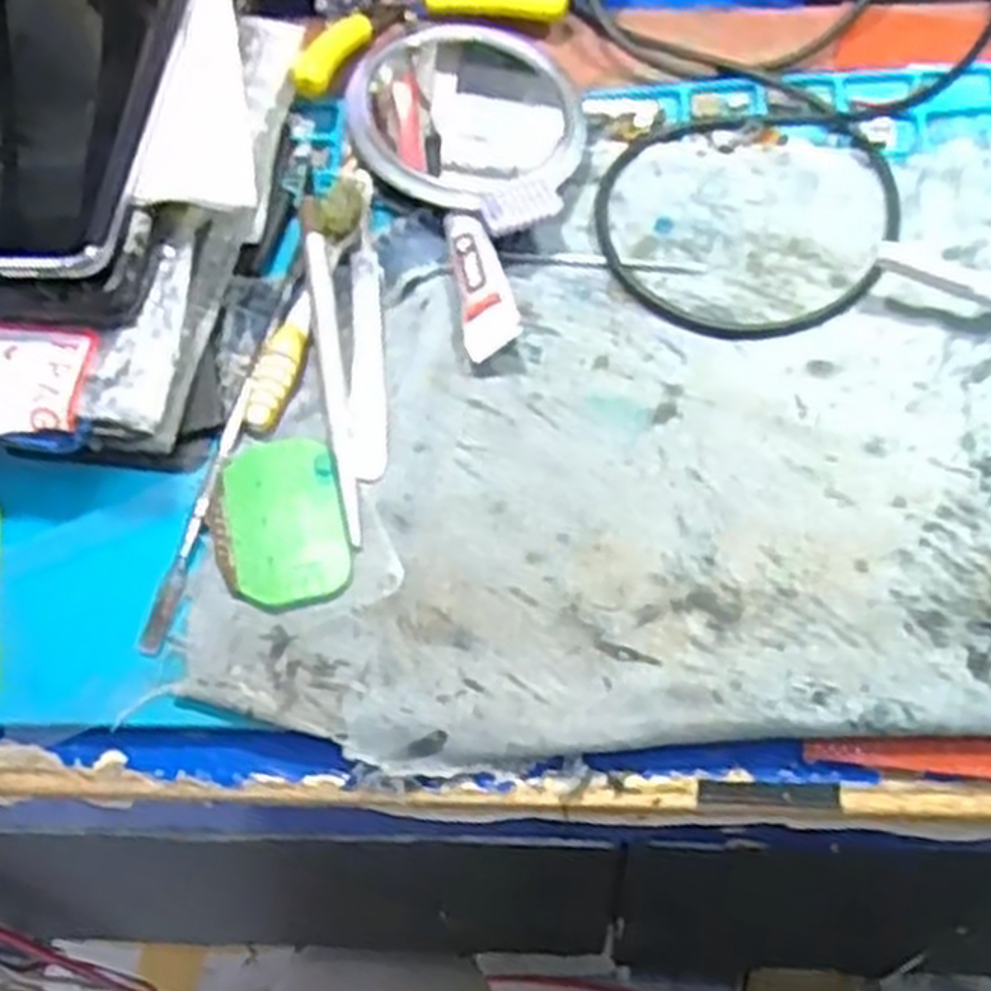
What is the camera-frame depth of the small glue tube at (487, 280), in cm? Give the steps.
Edge pixels: (457, 214), (484, 364)
Actual size parallel to the image plane ≈ 5.1 cm
Size in pixels = √((484 - 457)² + (364 - 214)²) = 152 px
Focal length ≈ 1170 px
Distance = focal length · actual size / size in pixels = 1170 · 5.1 / 152 = 39.3 cm
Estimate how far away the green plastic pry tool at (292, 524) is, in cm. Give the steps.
Edge pixels: (281, 439), (281, 611)
Actual size parallel to the image plane ≈ 5.4 cm
Size in pixels = 611 - 439 = 172 px
Distance = focal length · actual size / size in pixels = 1170 · 5.4 / 172 = 36.7 cm
